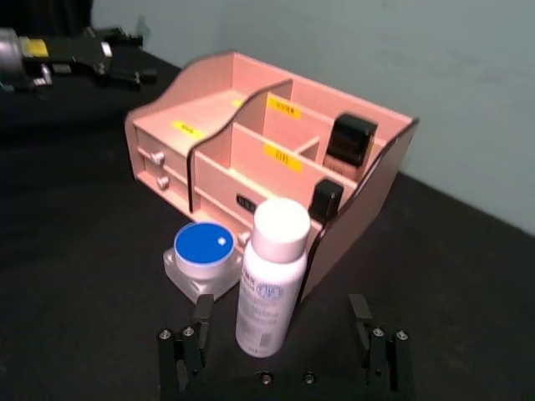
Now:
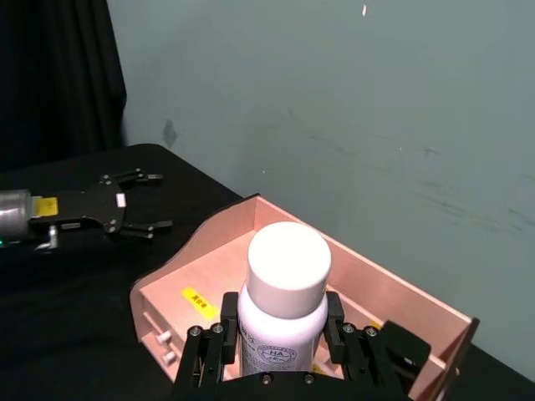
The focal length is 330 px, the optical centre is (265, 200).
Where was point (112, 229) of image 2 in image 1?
[102, 71]
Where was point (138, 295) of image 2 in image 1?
[132, 127]
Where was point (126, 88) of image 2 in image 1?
out of view
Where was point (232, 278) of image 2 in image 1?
[215, 118]
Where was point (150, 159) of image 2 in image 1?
[124, 57]
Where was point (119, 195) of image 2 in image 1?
[104, 45]
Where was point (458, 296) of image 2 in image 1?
[410, 145]
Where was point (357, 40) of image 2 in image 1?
out of view
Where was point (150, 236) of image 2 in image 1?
[138, 81]
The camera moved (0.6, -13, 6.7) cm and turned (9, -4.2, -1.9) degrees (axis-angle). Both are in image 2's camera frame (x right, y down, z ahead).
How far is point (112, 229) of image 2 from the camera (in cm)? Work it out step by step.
In image 1: (102, 71)
Lens distortion: small
Corrected for the turn = (102, 71) rotated by (-9, 4.2, 1.9) degrees = (141, 126)
Disparity in y = 126 − 229 = -103 px
Pixels from centre = 126 − 200 = -74 px
Depth = (focal length × move down − pixels from centre × move ahead) / disparity = (330 × (-13) − (-74) × 6.7) / (-103) = (-4290 − (-495.8)) / (-103) = -3794.2 / (-103) = 36.8 cm
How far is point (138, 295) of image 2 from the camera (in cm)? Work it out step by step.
In image 1: (132, 127)
Lens distortion: small
Corrected for the turn = (132, 127) rotated by (-9, 4.2, 1.9) degrees = (164, 177)
Disparity in y = 177 − 295 = -118 px
Pixels from centre = 177 − 200 = -23 px
Depth = (focal length × move down − pixels from centre × move ahead) / disparity = (330 × (-13) − (-23) × 6.7) / (-118) = (-4290 − (-154.1)) / (-118) = -4135.9 / (-118) = 35.0 cm
